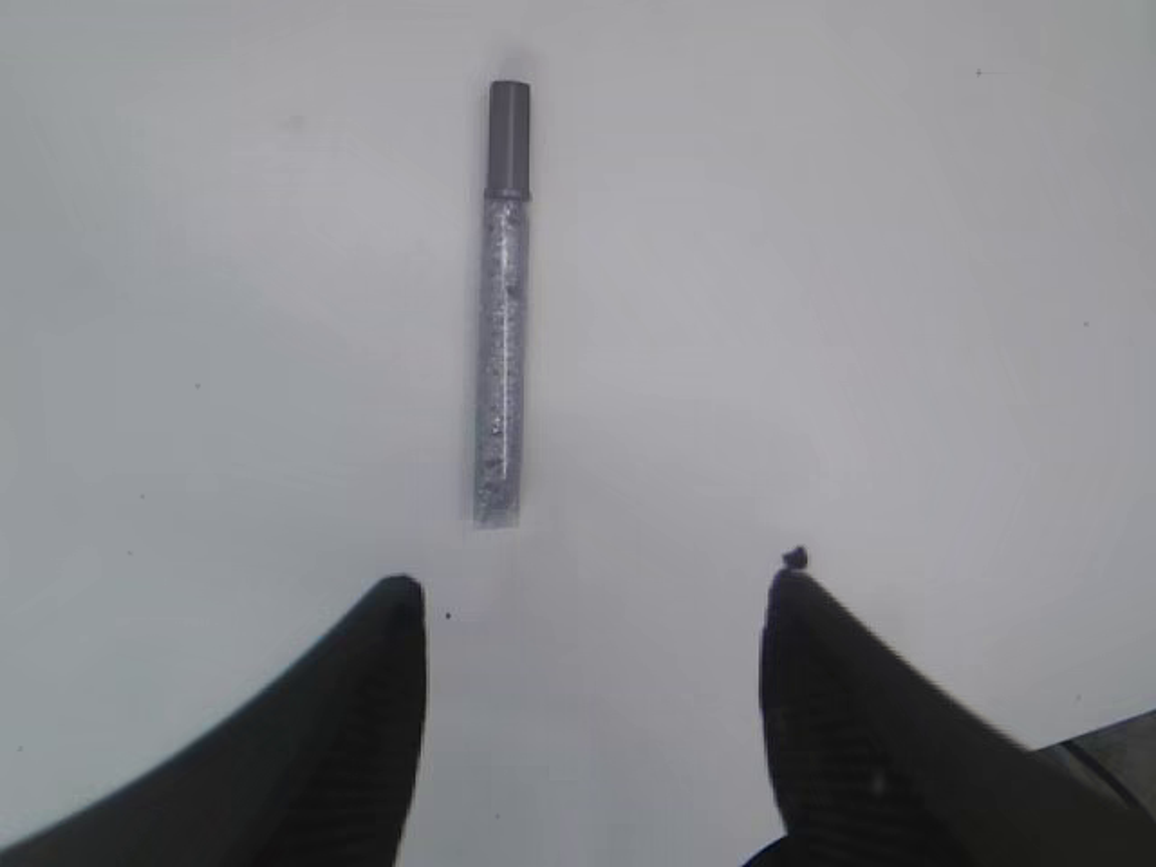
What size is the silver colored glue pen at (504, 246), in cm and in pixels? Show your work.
True size ~ 12.9 cm
Edge pixels: (496, 527), (510, 82)
Apparent size = sqrt((510 - 496)**2 + (527 - 82)**2) = 445 px
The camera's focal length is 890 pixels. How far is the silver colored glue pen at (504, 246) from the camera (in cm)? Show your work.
Distance from the camera = focal length * true size / apparent size = 890 * 12.9 / 445 = 25.8 cm
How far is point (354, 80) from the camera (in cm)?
25.4
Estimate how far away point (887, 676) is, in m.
0.090
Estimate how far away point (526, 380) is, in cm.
27.1
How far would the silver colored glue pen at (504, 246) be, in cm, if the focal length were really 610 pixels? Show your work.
Distance from the camera = focal length * true size / apparent size = 610 * 12.9 / 445 = 17.7 cm
